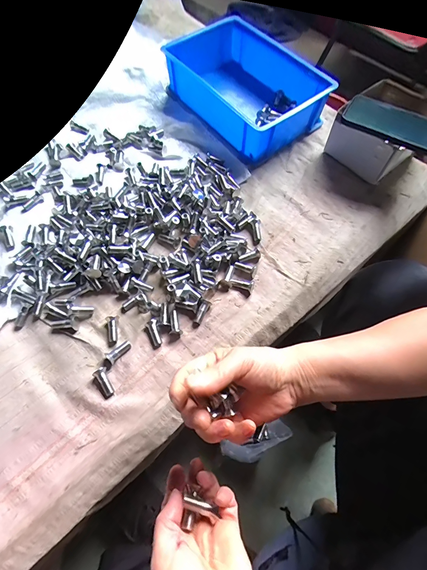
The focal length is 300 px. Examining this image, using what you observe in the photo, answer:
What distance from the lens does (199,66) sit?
694mm

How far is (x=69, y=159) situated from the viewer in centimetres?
57.1

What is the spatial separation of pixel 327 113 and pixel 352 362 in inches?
22.89

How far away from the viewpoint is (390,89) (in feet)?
1.860

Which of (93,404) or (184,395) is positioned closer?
(184,395)

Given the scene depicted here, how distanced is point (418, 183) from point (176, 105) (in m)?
0.506

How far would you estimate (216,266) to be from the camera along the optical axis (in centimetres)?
46.4

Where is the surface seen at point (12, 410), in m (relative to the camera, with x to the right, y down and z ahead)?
(-0.257, 0.160, 0.388)

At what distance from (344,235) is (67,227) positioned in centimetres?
46.0

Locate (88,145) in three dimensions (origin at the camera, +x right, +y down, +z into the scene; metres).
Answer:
(-0.239, -0.267, 0.580)

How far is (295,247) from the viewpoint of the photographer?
19.59 inches

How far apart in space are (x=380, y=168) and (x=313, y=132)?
153 millimetres

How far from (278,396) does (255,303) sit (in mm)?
199

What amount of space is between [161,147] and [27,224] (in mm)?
274

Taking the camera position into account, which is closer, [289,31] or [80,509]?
[80,509]

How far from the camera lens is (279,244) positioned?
50.1 cm

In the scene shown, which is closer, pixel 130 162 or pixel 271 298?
pixel 271 298

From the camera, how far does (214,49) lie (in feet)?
2.356

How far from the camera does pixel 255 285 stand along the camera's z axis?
467mm

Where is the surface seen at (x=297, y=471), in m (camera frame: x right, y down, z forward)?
(0.171, 0.379, 0.619)

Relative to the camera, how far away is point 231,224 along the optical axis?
49.3 cm

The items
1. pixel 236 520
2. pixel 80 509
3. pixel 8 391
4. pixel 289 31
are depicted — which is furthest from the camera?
pixel 289 31

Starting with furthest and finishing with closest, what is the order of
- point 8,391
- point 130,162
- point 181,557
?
point 130,162 → point 8,391 → point 181,557
